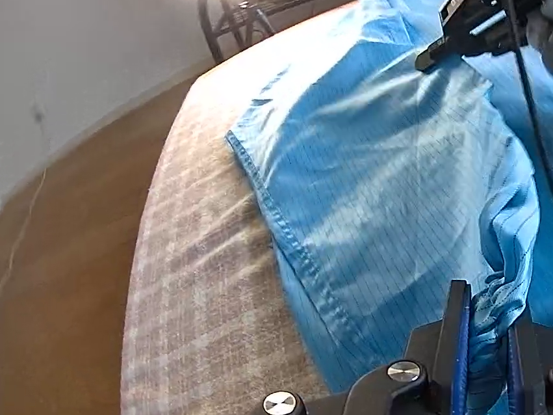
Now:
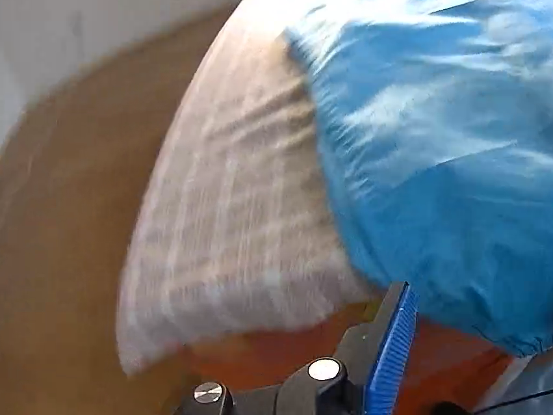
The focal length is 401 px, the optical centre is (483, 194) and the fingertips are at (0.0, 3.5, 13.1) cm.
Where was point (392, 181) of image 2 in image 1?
[365, 308]
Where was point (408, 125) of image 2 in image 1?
[370, 239]
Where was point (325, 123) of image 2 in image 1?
[285, 249]
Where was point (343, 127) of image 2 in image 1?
[306, 251]
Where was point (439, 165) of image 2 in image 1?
[410, 285]
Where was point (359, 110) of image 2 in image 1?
[316, 228]
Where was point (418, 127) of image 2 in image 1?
[381, 240]
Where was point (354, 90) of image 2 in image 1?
[306, 204]
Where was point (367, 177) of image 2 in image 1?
[339, 306]
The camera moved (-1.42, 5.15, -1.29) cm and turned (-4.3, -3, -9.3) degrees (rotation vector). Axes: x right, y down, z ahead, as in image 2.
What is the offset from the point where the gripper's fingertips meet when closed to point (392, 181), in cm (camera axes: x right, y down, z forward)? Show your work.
In image 1: (365, 308)
Lens distortion: too large to triangulate
Depth ~ 25.8 cm
Right of the camera ~ -6.0 cm
Down from the camera ~ -0.9 cm
From the fingertips = (right, down, depth) - fingertips = (-6.0, -0.9, 25.8) - (0.0, 3.5, 13.1) = (-6.0, -4.4, 12.7) cm
Would the fingertips close on that exact spot? no
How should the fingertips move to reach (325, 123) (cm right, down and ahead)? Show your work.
In image 1: (285, 249)
Lens distortion: too large to triangulate
Depth ~ 29.7 cm
Right of the camera ~ -12.6 cm
Down from the camera ~ -5.6 cm
From the fingertips = (right, down, depth) - fingertips = (-12.6, -5.6, 29.7) - (0.0, 3.5, 13.1) = (-12.6, -9.1, 16.6) cm
Would the fingertips close on that exact spot? no
